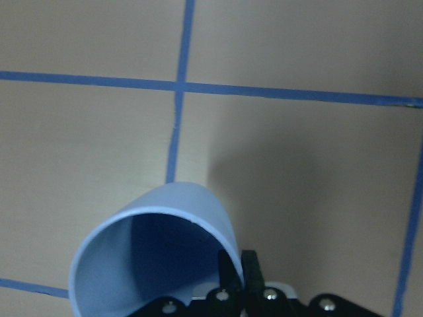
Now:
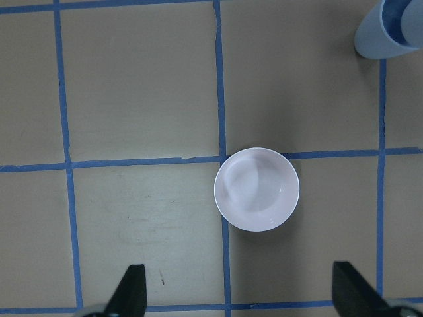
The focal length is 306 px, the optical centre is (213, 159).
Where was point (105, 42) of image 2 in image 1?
[28, 126]
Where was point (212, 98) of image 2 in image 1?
hidden
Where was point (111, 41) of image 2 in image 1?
[35, 127]
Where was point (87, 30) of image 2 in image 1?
[8, 107]
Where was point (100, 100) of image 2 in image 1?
[11, 200]
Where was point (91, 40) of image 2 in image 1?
[11, 121]
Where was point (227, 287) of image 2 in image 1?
out of view
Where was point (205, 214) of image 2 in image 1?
out of view
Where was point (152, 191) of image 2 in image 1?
out of view
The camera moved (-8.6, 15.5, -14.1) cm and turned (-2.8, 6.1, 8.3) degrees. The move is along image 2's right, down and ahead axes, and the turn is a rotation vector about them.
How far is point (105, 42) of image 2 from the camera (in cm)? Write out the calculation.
Same point in image 1: (28, 126)
Lens distortion: small
Corrected for the turn = (28, 126) rotated by (2.8, -6.1, -8.3) degrees = (-25, 140)
Parallax in x = -25 - 105 = -130 px
Pixels from centre = -25 - 213 = -238 px
Depth = (focal length × move right - pixels from centre × move ahead) / parallax = (306 × (-8.6) - (-238) × (-14.1)) / (-130) = (-2631.6 - 3355.8) / (-130) = -5987.4 / (-130) = 46.1 cm
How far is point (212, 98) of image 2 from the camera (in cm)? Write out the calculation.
Same point in image 1: hidden, so can't triangulate
Estimated depth ≈ 46.2 cm
